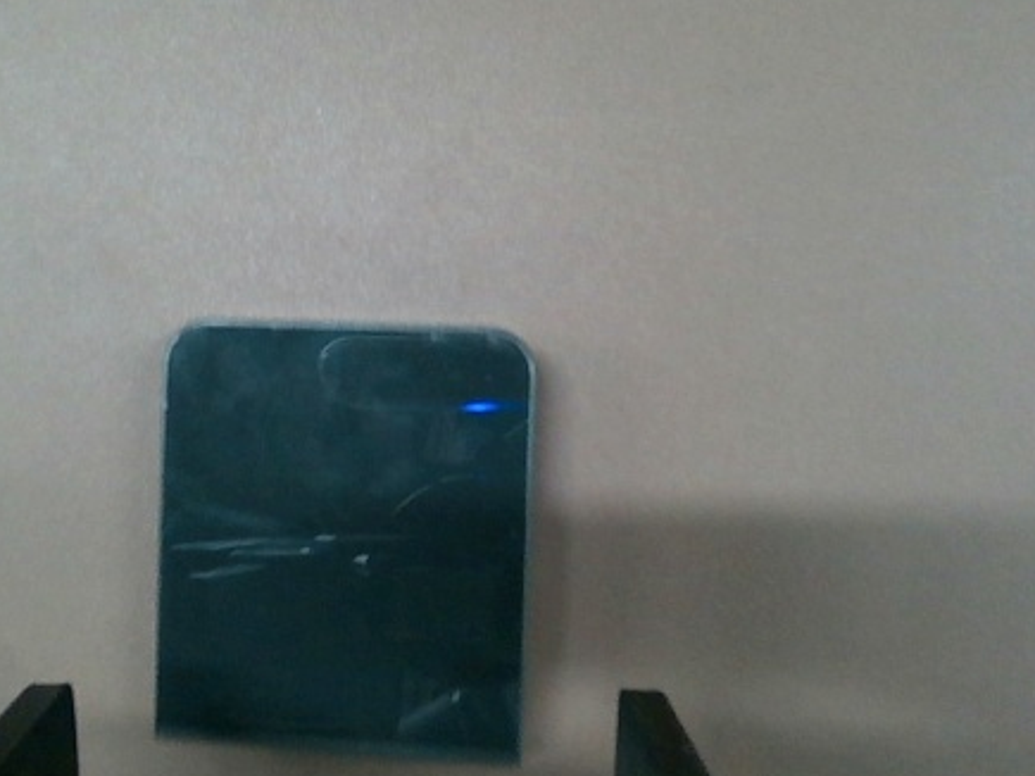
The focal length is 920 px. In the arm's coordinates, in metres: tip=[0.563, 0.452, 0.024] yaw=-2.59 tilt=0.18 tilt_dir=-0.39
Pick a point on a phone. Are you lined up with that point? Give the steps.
Phone: pixel (341, 541)
Going straight down, the gripper lands at: (367, 686)
Gap right in the image ≈ -0.005 m
Gap up in the image ≈ 0.028 m
Image right, in the arm's axes = (cos(yaw), sin(yaw)) = (cos(-2.59), sin(-2.59)) = (-0.852, -0.524)
Image up, in the arm's axes = (-sin(yaw), cos(yaw)) = (0.524, -0.852)
Move = gap right × image right + gap up × image up = -0.005 × (-0.852, -0.524) + 0.028 × (0.524, -0.852) = (0.019, -0.021) m
Goal = tip + move = (0.563, 0.452) + (0.019, -0.021) = (0.582, 0.431) m
Distance to move = √(0.019² + (-0.021)²) = 0.028 m
Lined up (within 0.02 m)? 0.028 ≥ 0.02, so no
